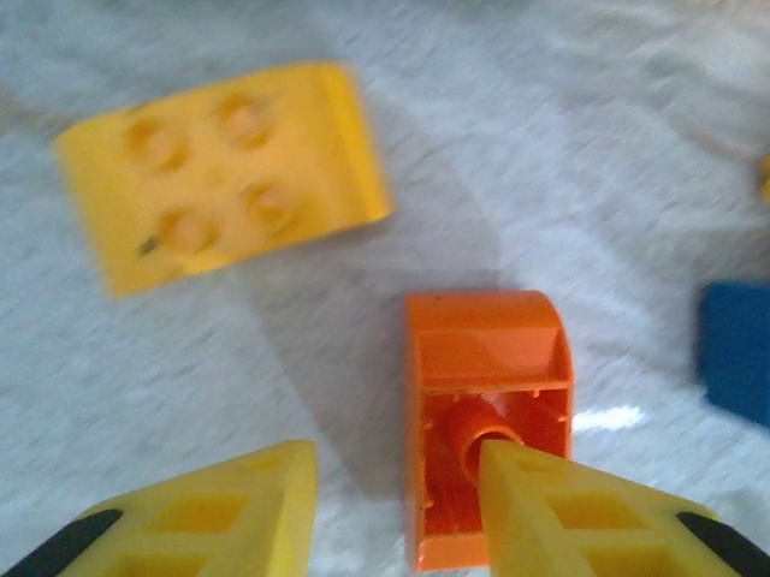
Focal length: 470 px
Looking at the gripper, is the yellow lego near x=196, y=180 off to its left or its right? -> left
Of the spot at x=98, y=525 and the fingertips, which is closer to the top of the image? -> the fingertips
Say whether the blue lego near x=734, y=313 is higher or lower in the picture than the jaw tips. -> higher
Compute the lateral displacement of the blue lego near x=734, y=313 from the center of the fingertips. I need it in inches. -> 3.1 to the right
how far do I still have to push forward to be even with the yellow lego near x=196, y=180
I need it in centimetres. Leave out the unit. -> 1.6
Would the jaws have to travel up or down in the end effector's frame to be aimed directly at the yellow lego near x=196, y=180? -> up
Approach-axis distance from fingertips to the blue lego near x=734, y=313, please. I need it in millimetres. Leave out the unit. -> 28
